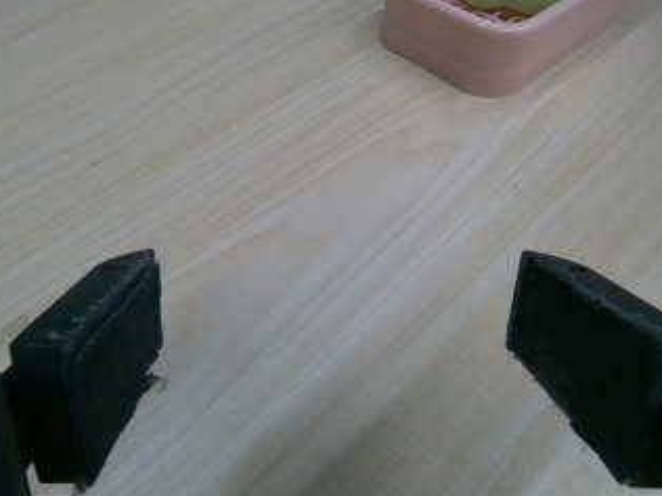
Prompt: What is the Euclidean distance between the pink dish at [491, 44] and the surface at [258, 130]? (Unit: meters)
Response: 0.11 meters

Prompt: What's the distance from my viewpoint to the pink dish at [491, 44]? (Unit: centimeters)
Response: 21 centimeters

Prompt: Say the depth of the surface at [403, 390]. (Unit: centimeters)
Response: 15 centimeters

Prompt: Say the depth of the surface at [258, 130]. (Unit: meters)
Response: 0.22 meters

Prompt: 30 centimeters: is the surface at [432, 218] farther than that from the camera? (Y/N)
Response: N

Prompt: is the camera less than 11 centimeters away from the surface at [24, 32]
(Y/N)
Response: N

